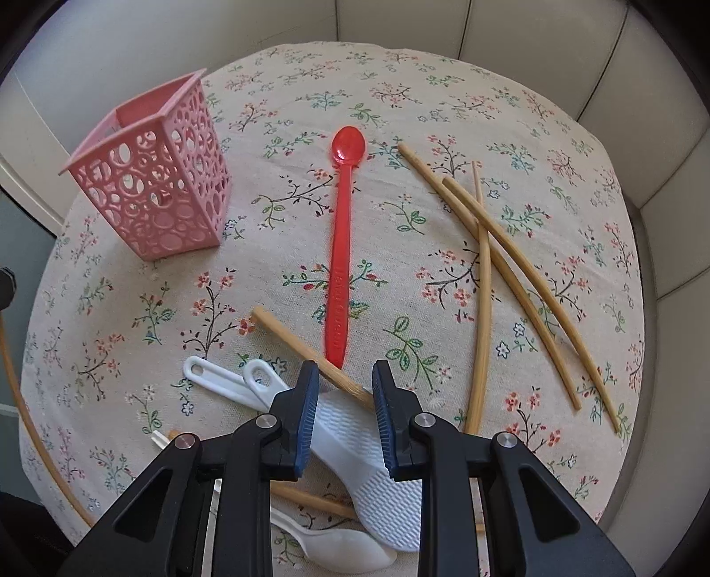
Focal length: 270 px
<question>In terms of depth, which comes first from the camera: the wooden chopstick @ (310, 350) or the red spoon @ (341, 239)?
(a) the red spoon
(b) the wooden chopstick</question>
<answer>b</answer>
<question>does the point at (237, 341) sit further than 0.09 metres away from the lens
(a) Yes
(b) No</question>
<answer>a</answer>
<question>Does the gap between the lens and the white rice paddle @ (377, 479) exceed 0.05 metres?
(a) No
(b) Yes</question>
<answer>b</answer>
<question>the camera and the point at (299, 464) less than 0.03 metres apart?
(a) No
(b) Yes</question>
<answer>a</answer>
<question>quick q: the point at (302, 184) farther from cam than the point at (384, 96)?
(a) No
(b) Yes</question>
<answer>a</answer>
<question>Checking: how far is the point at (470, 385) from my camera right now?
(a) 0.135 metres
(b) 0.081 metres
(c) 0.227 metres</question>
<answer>a</answer>
